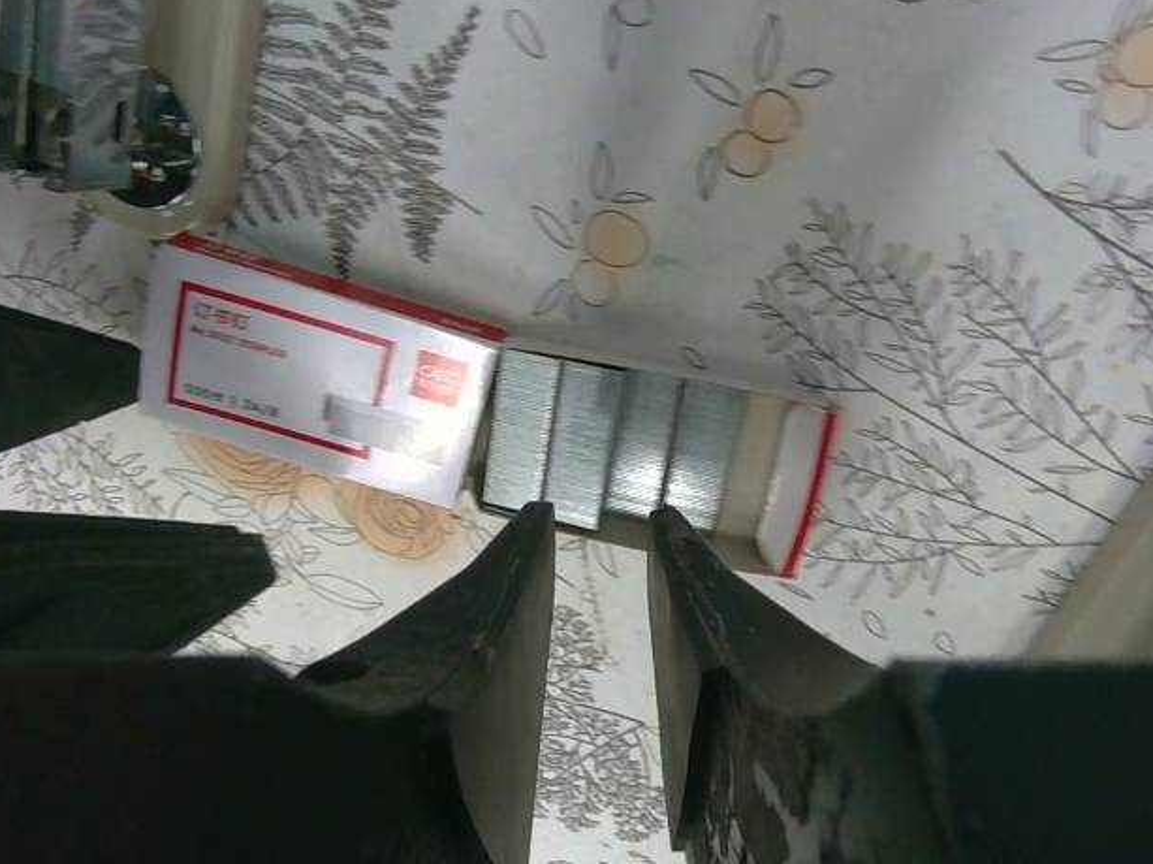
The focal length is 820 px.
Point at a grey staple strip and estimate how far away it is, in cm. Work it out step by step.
Location: (638, 477)
Opposite edges: (631, 515), (656, 372)
Size in the image = √((656 − 631)² + (515 − 372)²) = 145 px
True size ≈ 3.1 cm
Distance from the camera = focal length × true size / size in the image = 820 × 3.1 / 145 = 17.5 cm
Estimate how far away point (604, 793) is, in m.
0.210
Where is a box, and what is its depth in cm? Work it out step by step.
Location: (305, 366)
Opposite edges: (147, 319), (478, 420)
Size in the image = √((478 − 147)² + (420 − 319)²) = 346 px
True size ≈ 6.8 cm
Distance from the camera = focal length × true size / size in the image = 820 × 6.8 / 346 = 16.1 cm
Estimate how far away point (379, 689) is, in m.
0.067
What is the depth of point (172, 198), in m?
0.165
